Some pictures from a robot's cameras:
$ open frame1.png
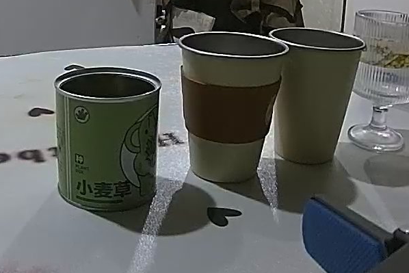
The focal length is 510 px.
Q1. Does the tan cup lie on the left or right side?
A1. right

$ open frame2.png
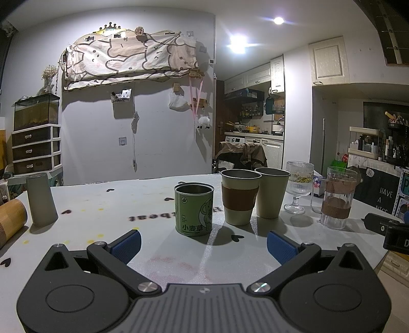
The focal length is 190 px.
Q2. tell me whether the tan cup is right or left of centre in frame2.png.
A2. right

